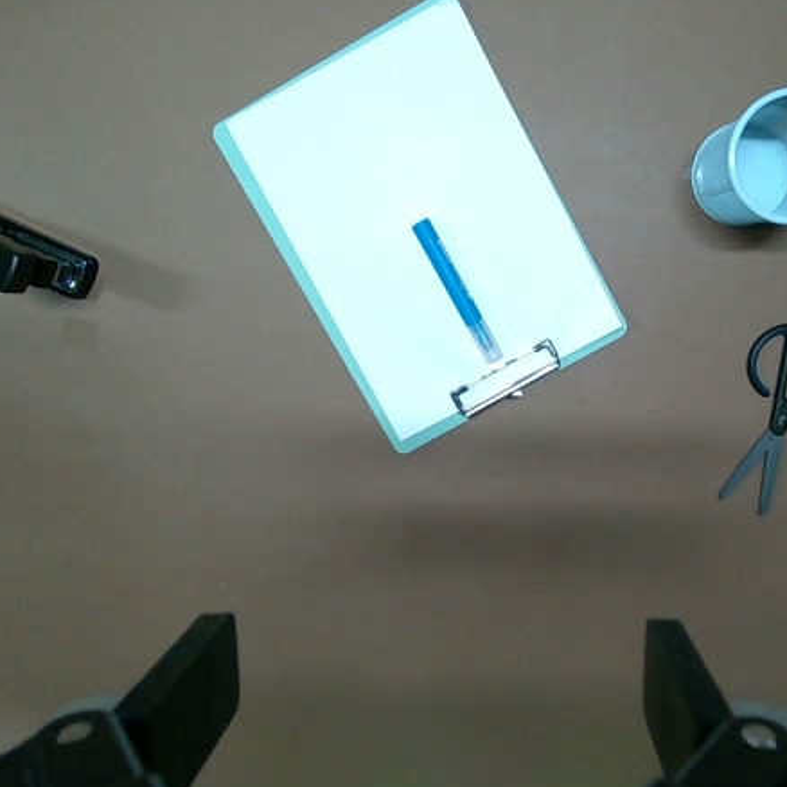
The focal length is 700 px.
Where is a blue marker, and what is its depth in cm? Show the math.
Location: (423, 229)
Endpoints: (419, 221), (495, 360)
Size in pixels = sqrt((495 - 419)**2 + (360 - 221)**2) = 158 px
Physical size ~ 12.8 cm
Depth = focal length * physical size / size in pixels = 700 * 12.8 / 158 = 56.7 cm
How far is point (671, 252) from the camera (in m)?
0.57
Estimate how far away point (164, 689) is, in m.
0.12
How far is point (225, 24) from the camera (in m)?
0.55
